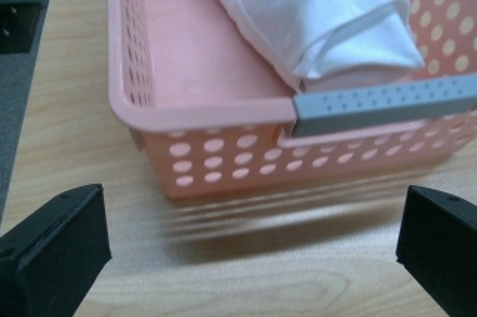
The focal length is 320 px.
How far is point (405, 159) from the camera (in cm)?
19.7
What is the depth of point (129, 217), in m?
0.184
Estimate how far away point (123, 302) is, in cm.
16.2
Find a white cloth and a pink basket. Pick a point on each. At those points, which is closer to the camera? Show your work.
White cloth: pixel (335, 43), depth ≈ 17.2 cm
Pink basket: pixel (205, 76), depth ≈ 23.9 cm
Depths: 17.2 < 23.9
Closer: white cloth
